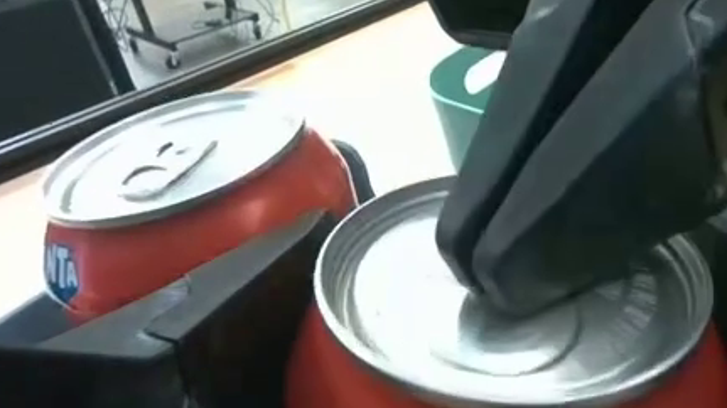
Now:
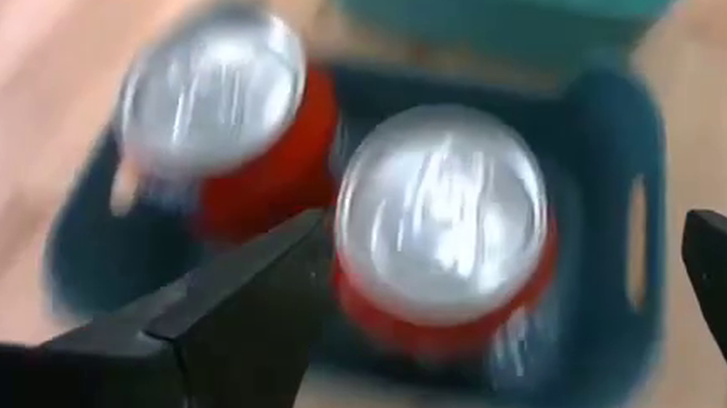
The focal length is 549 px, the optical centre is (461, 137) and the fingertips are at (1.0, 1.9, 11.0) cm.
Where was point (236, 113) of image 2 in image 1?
[187, 168]
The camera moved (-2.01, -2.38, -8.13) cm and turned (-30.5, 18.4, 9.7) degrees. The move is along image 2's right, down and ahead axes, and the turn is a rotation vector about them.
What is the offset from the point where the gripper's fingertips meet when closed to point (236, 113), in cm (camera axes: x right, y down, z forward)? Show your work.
Match in image 1: (187, 168)
Lens distortion: small
Corrected for the turn = (187, 168) rotated by (30.5, -18.4, -9.7) degrees = (-158, -95)
Disparity in x = -158 − 236 = -394 px
Pixels from centre = -158 − 461 = -619 px
Depth = (focal length × move right − pixels from centre × move ahead) / disparity = (549 × (-2.01) − (-619) × (-8.13)) / (-394) = (-1103.49 − 5032.47) / (-394) = -6135.96 / (-394) = 15.6 cm
Right of the camera = (x − centre x) × depth / focal length = (236 − 461) × 15.6 / 549 = -6.4 cm
Down from the camera = (y − centre y) × depth / focal length = (113 − 137) × 15.6 / 549 = -0.7 cm
From the fingertips = (right, down, depth) − fingertips = (-6.4, -0.7, 15.6) − (1.0, 1.9, 11.0) = (-7.4, -2.6, 4.6) cm
Is that point where the fingertips would close? no
